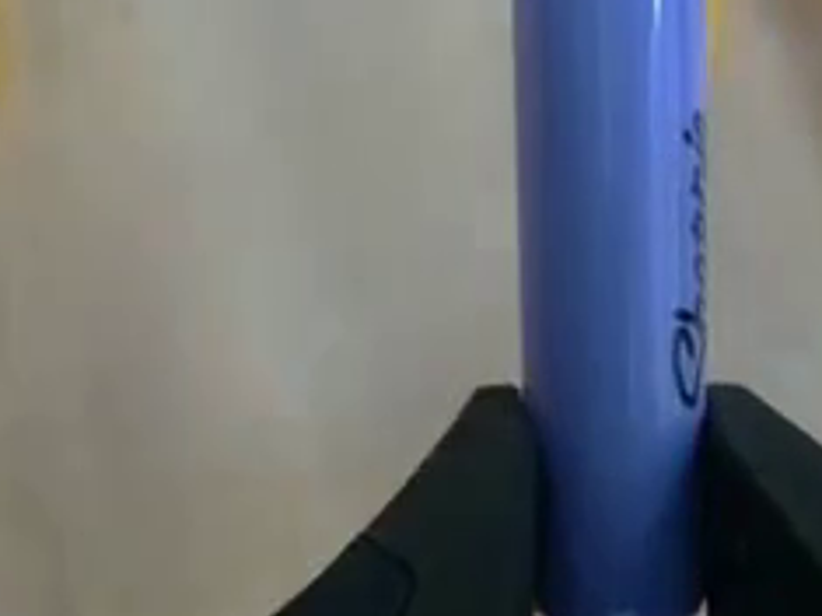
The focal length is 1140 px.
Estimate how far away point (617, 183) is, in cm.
9.2
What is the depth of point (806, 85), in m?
0.176
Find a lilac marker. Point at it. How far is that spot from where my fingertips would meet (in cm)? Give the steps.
Where the fingertips would meet: at (636, 447), depth ≈ 10.9 cm
Lilac marker: at (620, 302), depth ≈ 9.2 cm
Ahead = object depth - fingertip depth = 9.2 - 10.9 = -1.7 cm
Right of the fingertips ≈ -0.3 cm
Down from the fingertips ≈ -1.5 cm
Total distance = sqrt(ahead^2 + right^2 + down^2) = sqrt((-1.7)^2 + (-0.3)^2 + (-1.5)^2) = 2.3 cm
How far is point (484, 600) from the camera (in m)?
0.067
